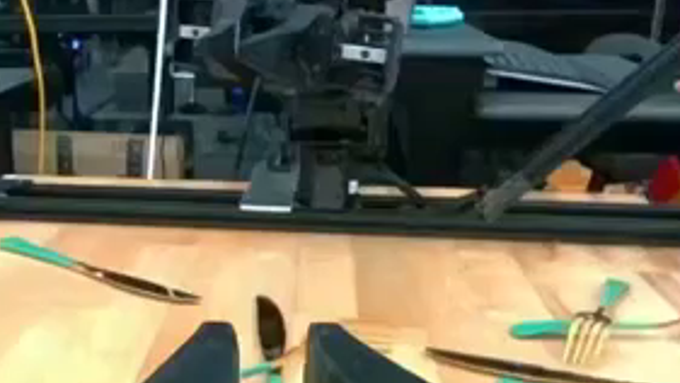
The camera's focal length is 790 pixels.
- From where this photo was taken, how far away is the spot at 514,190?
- 77.1 cm
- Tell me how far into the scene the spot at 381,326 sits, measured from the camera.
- 57.1 cm
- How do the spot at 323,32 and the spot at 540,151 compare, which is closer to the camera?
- The spot at 323,32
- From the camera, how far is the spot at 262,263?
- 68.1 cm
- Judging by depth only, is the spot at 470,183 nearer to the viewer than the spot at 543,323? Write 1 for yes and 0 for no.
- 0
